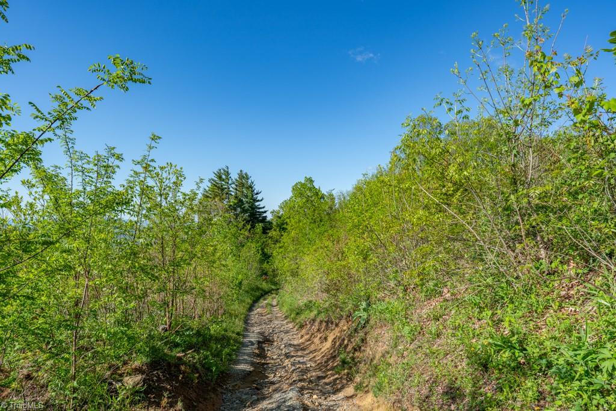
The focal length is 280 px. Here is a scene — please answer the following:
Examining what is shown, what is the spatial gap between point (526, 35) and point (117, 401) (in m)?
9.75

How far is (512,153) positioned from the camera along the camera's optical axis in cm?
518

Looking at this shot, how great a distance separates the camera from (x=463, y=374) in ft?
16.2

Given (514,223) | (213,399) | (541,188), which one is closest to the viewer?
(541,188)

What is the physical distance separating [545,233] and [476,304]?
6.35 ft

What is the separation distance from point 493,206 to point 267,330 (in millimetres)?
13945

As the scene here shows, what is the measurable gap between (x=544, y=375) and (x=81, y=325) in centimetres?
739

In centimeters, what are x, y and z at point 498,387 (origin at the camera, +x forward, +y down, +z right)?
(430, 283, 295)

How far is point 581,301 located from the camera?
14.6 ft

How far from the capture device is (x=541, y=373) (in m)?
3.89

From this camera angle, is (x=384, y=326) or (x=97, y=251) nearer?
(x=97, y=251)

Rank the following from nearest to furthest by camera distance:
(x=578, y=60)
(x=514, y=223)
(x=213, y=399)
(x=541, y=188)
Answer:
1. (x=578, y=60)
2. (x=541, y=188)
3. (x=514, y=223)
4. (x=213, y=399)

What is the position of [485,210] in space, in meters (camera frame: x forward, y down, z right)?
(5.41, 0.11, 3.47)

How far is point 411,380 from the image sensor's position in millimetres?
5832

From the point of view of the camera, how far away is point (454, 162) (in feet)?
17.5

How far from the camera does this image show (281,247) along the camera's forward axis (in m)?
24.2

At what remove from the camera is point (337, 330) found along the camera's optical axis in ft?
37.3

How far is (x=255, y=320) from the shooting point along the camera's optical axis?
61.7ft

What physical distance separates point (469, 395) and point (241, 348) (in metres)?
10.0

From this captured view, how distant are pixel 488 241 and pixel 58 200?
829 cm

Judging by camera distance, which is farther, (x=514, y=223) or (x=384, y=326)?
(x=384, y=326)

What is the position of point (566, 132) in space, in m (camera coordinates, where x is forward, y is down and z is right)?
(5.43, -1.42, 5.07)

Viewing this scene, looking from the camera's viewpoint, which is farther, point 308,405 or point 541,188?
point 308,405
